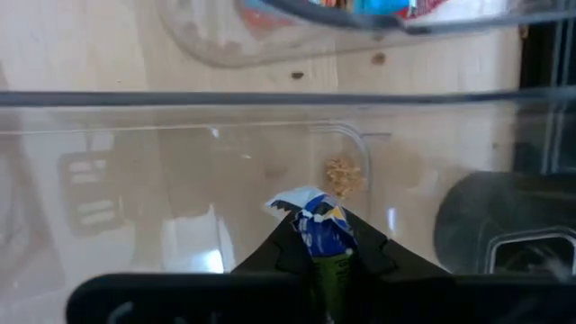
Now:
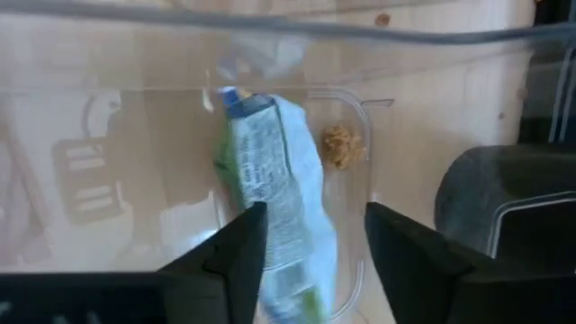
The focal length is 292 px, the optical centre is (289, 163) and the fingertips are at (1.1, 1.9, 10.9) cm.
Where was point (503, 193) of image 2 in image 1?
[496, 227]
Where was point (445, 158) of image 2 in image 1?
[441, 186]
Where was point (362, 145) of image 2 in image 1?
[361, 176]
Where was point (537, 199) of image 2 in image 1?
[528, 233]
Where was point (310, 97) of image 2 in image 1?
[312, 132]
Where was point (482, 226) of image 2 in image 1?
[480, 254]
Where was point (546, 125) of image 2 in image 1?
[538, 159]
